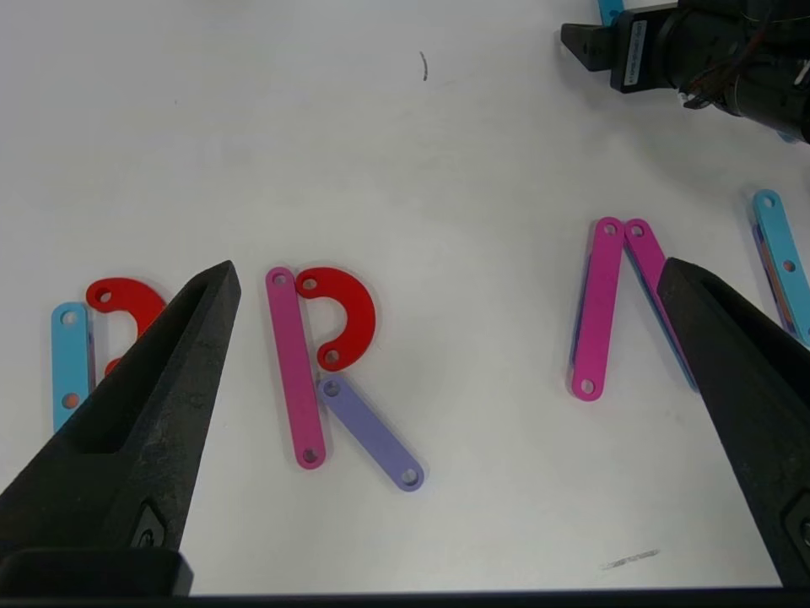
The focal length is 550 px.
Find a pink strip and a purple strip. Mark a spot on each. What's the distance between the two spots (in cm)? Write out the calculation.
Pink strip: pixel (294, 368), depth ≈ 34.0 cm
Purple strip: pixel (372, 433), depth ≈ 33.3 cm
Offset in the image plane ≈ 6.2 cm
Depth offset = 34.0 - 33.3 = 0.7 cm
Total distance = sqrt(offset in the image plane^2 + depth offset^2) = sqrt(6.2^2 + 0.7^2) = 6.2 cm
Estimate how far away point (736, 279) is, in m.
0.40
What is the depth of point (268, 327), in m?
0.35
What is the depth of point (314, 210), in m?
0.38
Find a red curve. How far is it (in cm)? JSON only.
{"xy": [350, 313], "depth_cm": 35.9}
